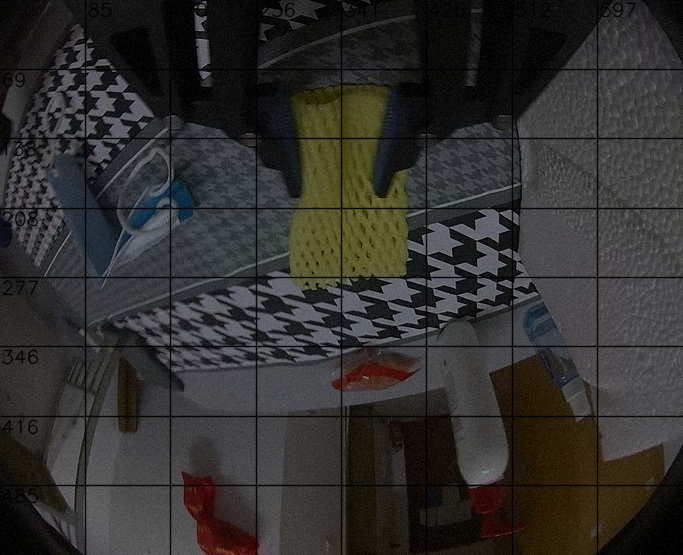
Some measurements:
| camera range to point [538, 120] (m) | 0.08 |
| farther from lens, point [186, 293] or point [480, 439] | point [186, 293] |
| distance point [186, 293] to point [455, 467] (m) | 3.70 |
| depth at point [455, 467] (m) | 2.28 |
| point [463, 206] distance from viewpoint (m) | 0.14 |
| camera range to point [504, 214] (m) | 0.14 |
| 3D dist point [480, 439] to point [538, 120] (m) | 0.20 |
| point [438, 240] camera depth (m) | 0.16 |
